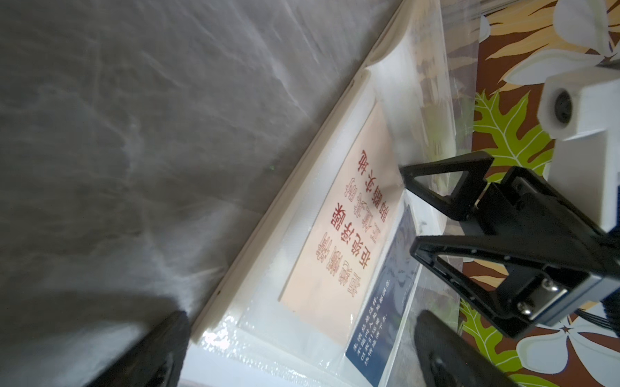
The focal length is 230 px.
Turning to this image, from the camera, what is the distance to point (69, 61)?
0.063m

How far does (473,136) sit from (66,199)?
0.721 meters

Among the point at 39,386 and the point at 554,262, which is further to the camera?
the point at 554,262

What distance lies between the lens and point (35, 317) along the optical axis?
63 millimetres

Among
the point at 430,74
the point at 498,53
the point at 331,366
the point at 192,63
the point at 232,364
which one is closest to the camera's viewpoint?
the point at 192,63

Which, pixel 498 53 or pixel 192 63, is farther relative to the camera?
pixel 498 53

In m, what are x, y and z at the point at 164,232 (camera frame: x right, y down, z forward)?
(-0.055, 0.014, 0.086)

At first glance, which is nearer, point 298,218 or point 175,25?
point 175,25

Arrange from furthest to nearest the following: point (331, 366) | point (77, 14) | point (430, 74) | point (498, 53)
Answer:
point (498, 53) → point (430, 74) → point (331, 366) → point (77, 14)

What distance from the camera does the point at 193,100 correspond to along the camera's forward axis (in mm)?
89

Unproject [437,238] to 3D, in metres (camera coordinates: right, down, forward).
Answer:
(0.083, 0.028, 0.159)

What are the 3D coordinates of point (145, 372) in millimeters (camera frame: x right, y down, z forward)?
(-50, 51, 69)

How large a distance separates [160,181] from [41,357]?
0.190 feet

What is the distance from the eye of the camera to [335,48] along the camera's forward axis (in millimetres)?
149

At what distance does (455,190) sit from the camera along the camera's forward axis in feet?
0.748

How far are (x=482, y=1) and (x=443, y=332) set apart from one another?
688 mm

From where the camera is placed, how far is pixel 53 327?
0.215ft

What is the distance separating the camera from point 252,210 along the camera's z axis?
4.54 inches

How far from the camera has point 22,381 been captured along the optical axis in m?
0.062

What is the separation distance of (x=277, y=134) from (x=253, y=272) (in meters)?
0.068

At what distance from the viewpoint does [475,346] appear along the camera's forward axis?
65.1cm

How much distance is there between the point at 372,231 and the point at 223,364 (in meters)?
0.142
